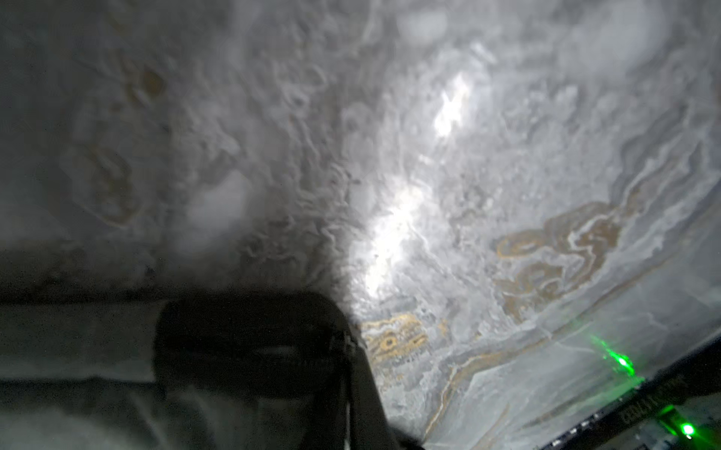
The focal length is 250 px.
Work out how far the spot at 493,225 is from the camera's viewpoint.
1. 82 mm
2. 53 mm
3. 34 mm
1
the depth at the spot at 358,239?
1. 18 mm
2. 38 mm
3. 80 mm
3
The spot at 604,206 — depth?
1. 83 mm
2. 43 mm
1
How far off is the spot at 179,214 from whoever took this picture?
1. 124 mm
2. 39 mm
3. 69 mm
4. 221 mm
3
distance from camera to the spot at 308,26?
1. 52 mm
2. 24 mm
1
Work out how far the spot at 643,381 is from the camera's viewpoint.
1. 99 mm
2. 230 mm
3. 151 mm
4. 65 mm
3
